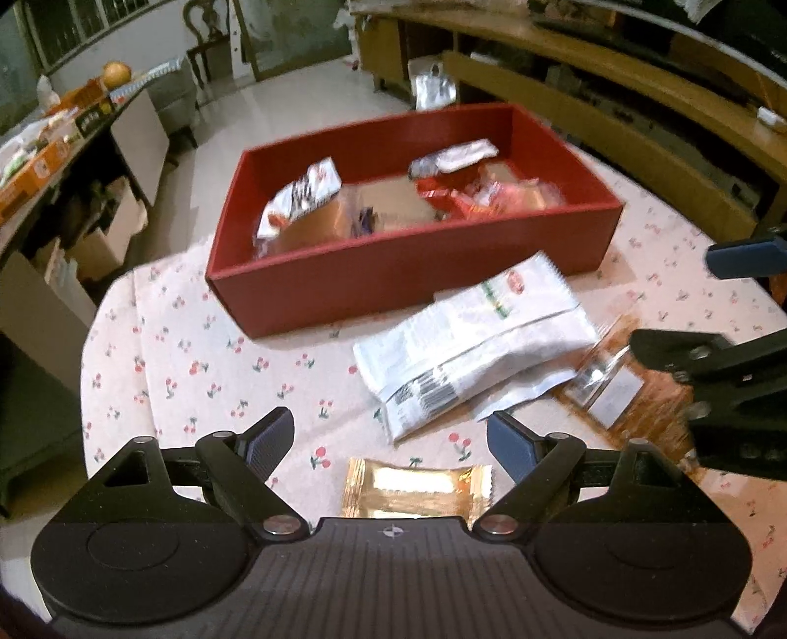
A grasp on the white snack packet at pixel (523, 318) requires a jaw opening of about 6.0 cm.
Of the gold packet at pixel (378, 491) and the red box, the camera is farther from the red box.
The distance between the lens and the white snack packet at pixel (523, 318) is 20.8 cm.
